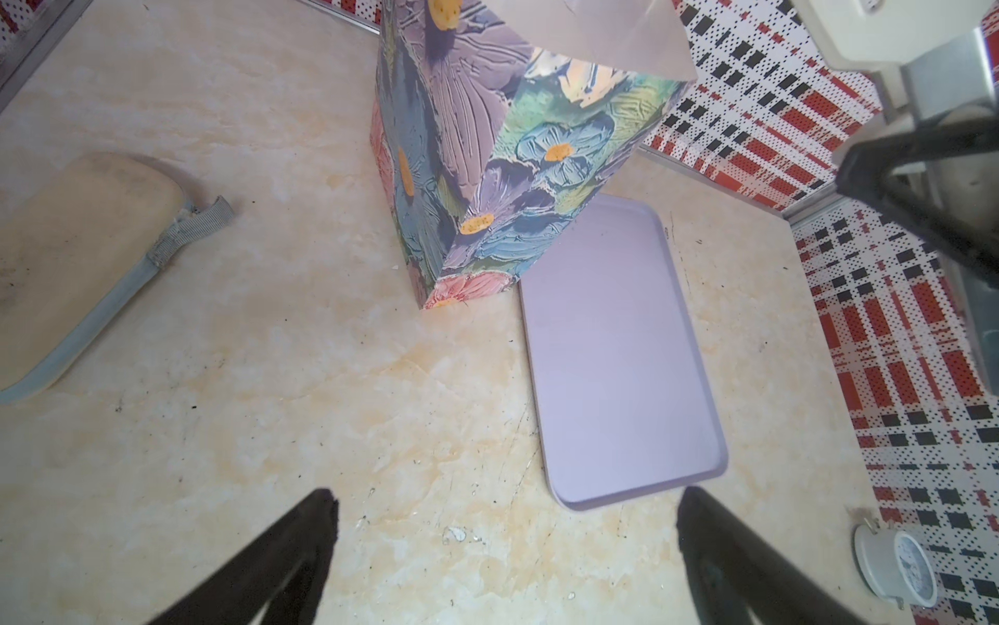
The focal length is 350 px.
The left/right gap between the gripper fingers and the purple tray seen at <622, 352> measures 0.15 m to the right.
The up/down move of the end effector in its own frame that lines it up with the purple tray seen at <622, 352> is 0.16 m down.
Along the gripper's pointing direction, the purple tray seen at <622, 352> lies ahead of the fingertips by 0.32 m.
